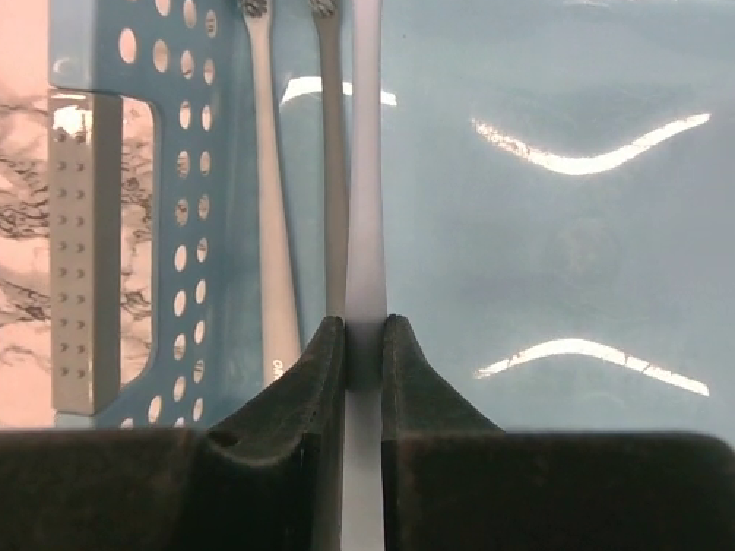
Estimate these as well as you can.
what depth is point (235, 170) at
Roughly 0.209 meters from the viewpoint.
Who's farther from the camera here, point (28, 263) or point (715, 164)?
It's point (28, 263).
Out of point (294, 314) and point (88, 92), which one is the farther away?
It would be point (294, 314).
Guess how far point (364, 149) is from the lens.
Roughly 0.130 meters.
